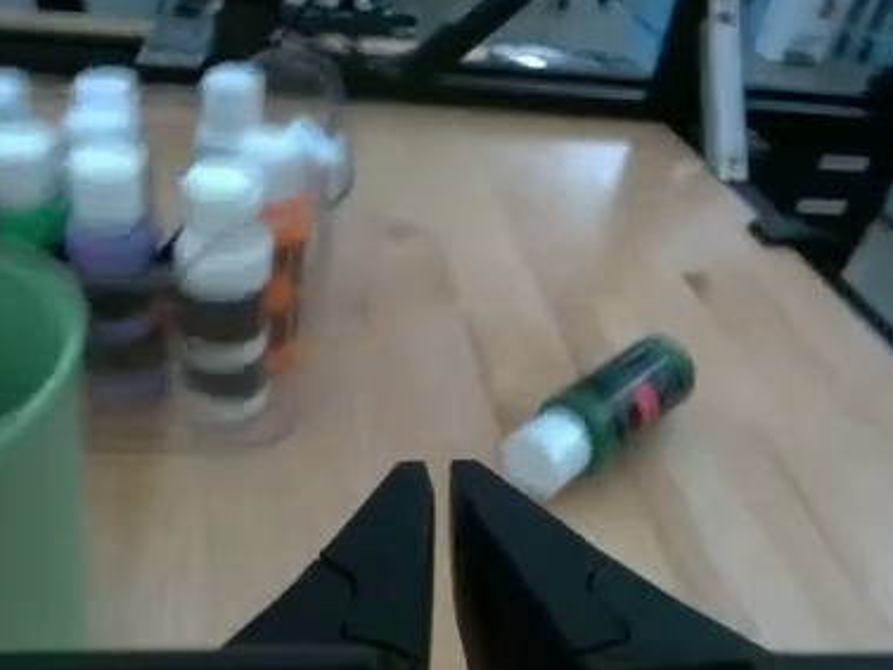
For the white-capped bottle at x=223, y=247 to be centred across the width of the image, it must move to the right.
Compared with the white cap at x=550, y=448, the white-capped bottle sits to the left in the photo.
Toward the white-capped bottle, the white cap at x=550, y=448 must move in the image in this vertical direction: up.
